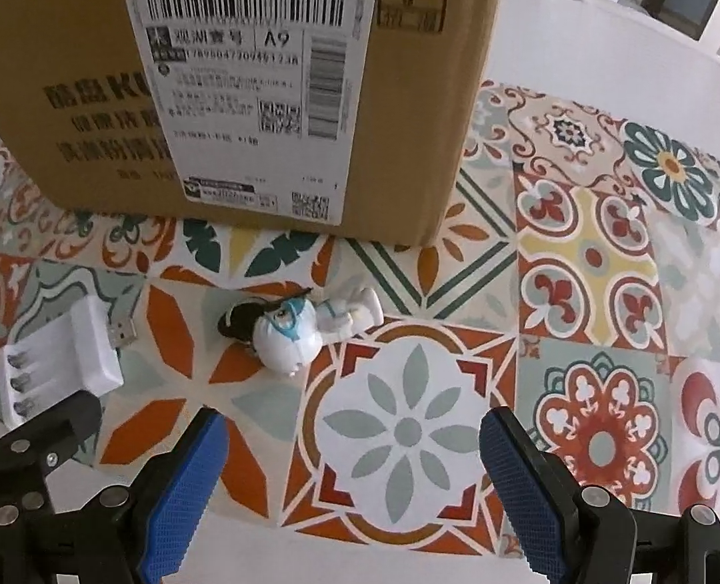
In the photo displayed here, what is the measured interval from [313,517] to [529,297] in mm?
139

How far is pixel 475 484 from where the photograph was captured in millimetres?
151

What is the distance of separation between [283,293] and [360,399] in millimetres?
60

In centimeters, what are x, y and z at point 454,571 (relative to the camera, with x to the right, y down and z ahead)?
(3.9, 11.2, 13.5)

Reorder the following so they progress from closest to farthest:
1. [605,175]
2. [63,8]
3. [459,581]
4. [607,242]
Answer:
1. [63,8]
2. [459,581]
3. [607,242]
4. [605,175]

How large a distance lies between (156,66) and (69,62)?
0.040m

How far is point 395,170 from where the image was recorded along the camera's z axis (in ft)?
0.482

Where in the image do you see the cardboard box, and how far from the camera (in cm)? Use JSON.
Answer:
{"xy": [241, 66], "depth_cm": 11.2}

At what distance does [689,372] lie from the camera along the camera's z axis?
0.168m

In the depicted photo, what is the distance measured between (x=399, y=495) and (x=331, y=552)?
0.119ft

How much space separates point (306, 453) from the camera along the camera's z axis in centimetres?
15.7

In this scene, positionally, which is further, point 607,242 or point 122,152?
point 607,242

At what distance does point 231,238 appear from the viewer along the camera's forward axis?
0.201 m

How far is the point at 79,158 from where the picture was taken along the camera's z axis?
0.158 metres

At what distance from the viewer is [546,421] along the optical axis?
0.161 metres

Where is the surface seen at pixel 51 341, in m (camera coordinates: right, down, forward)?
(-0.159, 0.024, 0.167)

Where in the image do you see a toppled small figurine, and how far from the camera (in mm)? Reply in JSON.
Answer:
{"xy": [301, 325], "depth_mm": 153}

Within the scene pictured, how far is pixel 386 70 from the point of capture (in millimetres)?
108

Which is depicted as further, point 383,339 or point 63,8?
point 383,339
